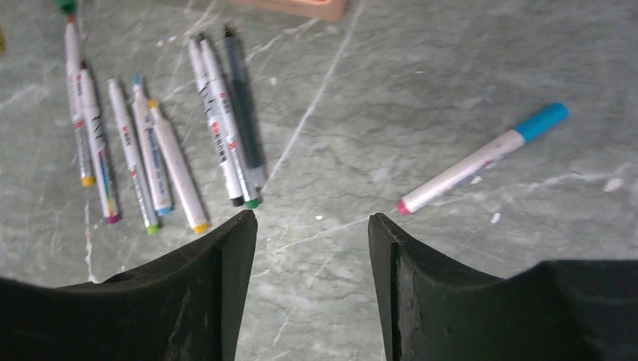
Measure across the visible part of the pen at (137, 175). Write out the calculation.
Physical size ~ 12.9 cm
Opposite edges: (111, 78), (153, 233)
Size in pixels = sqrt((153 - 111)**2 + (233 - 78)**2) = 161 px
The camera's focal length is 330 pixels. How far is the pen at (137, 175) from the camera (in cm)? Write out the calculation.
Depth = focal length * physical size / size in pixels = 330 * 12.9 / 161 = 26.4 cm
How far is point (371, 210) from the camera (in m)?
0.247
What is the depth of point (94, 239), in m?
0.301
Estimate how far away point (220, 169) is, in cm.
26.2
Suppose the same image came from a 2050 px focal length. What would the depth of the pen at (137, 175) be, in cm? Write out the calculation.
Depth = focal length * physical size / size in pixels = 2050 * 12.9 / 161 = 164.3 cm
